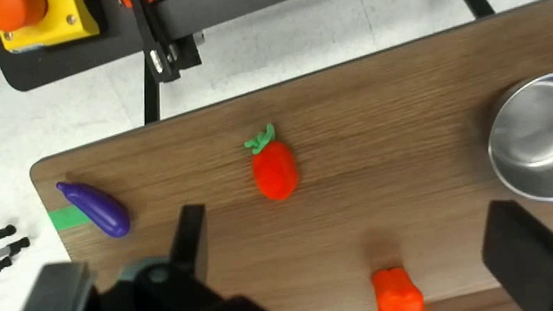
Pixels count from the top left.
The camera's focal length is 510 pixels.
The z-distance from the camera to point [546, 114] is 0.509 meters.
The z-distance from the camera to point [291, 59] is 1.179 meters.
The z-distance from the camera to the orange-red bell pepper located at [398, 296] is 0.523 meters.
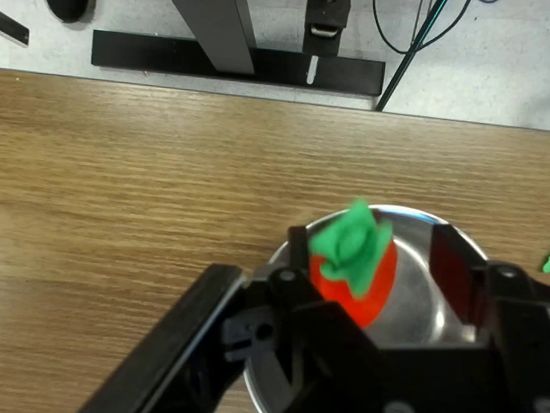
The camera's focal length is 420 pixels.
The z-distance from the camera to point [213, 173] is 0.235 meters.
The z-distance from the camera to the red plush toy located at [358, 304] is 0.195 meters.
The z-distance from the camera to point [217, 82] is 0.905 meters.
